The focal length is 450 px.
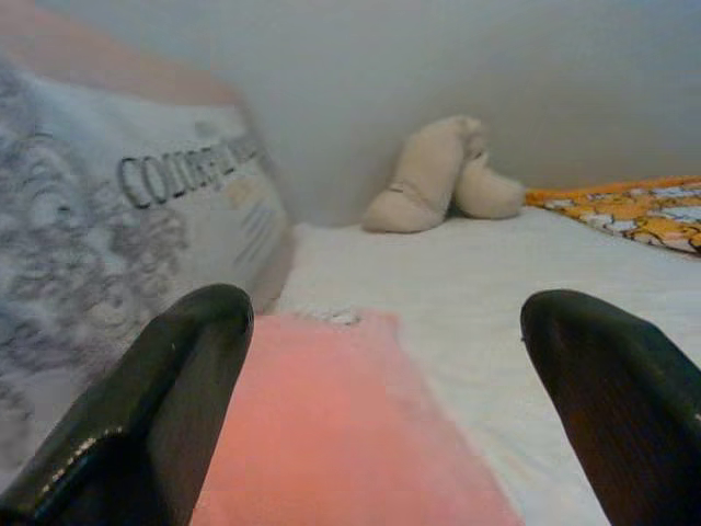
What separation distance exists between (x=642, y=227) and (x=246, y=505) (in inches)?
44.06

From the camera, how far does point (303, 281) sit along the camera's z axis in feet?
3.14

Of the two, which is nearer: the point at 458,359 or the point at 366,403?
the point at 366,403

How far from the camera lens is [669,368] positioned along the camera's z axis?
65 mm

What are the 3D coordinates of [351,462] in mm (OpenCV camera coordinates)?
(-1, 121, 272)

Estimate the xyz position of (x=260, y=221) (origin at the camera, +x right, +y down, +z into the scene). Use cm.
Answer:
(-18.7, -8.7, 90.0)

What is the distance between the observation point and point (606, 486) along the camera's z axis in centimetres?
7.5

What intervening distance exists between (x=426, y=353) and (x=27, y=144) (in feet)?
1.68

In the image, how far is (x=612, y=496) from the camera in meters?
0.07

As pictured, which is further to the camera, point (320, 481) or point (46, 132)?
point (46, 132)

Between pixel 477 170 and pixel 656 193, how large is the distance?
0.57 m

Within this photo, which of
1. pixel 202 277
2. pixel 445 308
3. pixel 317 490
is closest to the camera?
pixel 317 490

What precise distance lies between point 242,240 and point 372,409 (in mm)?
516

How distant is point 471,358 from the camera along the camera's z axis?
1.999ft

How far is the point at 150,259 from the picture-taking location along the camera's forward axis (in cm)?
48.1

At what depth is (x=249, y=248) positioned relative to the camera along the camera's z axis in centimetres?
80.0

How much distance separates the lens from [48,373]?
313 mm

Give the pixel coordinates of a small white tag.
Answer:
[329,318]
